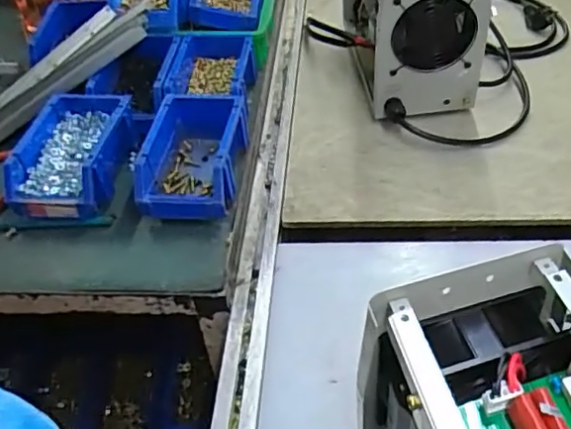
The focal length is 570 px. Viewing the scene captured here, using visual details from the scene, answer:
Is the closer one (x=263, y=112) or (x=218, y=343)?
(x=218, y=343)

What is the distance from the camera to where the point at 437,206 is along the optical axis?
0.695 meters

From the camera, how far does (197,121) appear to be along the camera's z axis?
0.748 metres

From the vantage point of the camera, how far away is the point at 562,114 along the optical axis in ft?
2.546

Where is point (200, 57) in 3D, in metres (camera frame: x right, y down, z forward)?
(-0.124, -0.232, 0.844)

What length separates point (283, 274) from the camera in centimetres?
64.8

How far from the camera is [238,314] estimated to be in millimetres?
618

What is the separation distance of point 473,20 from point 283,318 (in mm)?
429

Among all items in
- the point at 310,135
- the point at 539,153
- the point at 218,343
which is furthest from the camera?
the point at 310,135

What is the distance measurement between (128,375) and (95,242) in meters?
0.380

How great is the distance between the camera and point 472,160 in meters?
0.744

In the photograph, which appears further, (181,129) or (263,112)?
(263,112)

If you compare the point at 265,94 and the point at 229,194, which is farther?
the point at 265,94

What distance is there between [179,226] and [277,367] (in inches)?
8.15

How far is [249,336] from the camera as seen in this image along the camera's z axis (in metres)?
0.602

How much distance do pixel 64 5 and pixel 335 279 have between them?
2.178 ft

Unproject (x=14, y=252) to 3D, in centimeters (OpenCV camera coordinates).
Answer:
(-29.8, 3.8, 68.5)

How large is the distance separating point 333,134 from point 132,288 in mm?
344

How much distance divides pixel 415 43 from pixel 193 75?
324mm

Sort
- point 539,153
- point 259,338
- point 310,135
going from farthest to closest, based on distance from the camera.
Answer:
point 310,135
point 539,153
point 259,338

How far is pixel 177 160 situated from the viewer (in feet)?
2.471

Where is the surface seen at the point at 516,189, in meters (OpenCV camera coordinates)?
(0.294, -0.031, 0.700)

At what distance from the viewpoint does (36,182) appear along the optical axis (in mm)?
695
